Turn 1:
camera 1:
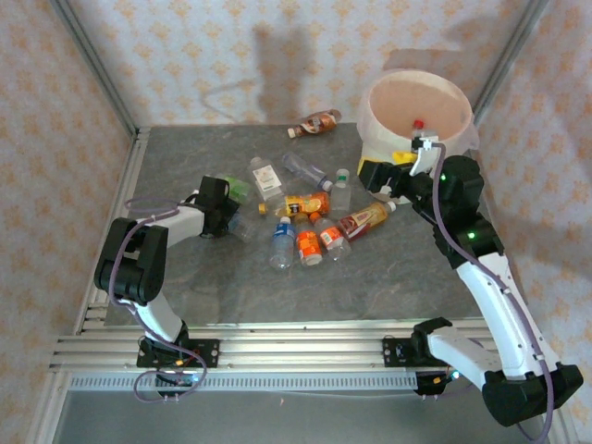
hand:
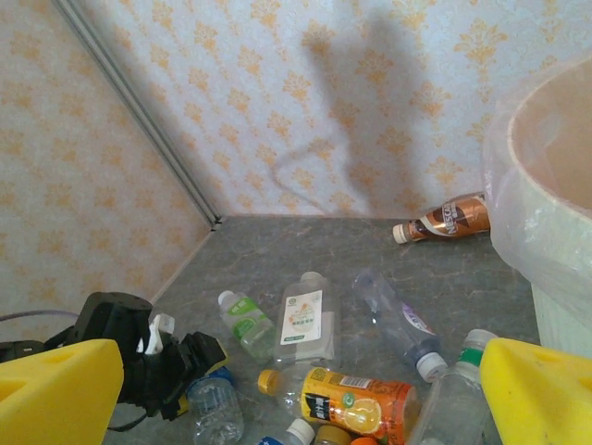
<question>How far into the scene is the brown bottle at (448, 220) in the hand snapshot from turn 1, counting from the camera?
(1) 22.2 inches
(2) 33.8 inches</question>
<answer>1</answer>
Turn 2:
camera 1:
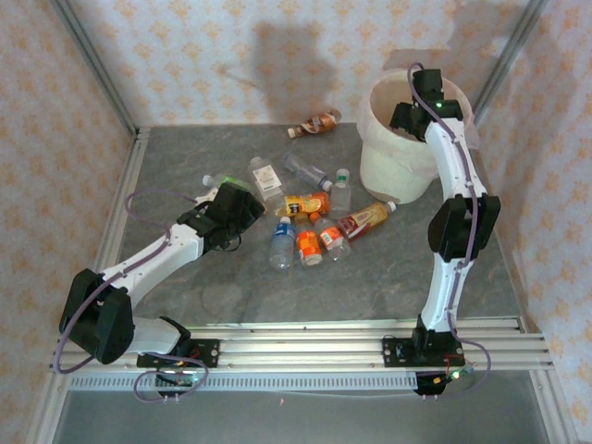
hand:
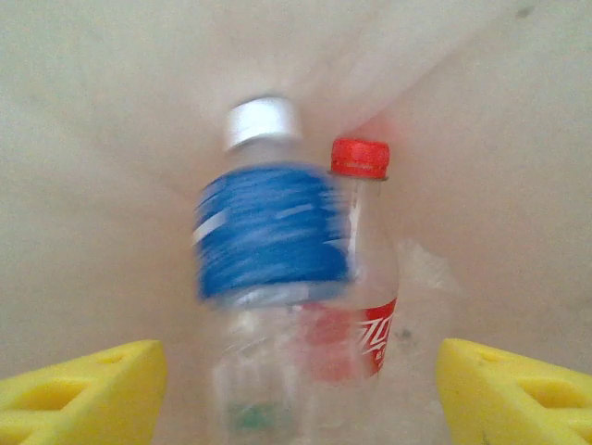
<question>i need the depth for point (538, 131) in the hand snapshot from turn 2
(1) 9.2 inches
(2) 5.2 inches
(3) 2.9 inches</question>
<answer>2</answer>
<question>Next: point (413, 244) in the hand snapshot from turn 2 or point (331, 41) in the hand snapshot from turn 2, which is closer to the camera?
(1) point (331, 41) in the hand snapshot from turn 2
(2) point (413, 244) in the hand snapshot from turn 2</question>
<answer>1</answer>
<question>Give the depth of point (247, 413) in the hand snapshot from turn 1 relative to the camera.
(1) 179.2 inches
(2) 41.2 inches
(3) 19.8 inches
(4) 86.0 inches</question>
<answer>3</answer>
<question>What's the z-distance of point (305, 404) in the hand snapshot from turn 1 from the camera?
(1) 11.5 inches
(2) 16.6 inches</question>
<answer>2</answer>
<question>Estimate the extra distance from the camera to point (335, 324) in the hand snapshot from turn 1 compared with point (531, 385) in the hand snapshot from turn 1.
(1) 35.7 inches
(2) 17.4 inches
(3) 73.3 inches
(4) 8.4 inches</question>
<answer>2</answer>
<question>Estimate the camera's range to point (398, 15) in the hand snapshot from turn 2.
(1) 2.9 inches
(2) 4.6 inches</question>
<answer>2</answer>
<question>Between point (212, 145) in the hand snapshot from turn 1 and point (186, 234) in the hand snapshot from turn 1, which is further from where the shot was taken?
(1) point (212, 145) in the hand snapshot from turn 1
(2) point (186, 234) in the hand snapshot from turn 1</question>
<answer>2</answer>
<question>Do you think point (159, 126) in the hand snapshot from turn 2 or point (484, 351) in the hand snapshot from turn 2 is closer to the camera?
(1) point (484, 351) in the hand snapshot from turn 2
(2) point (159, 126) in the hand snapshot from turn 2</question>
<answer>1</answer>
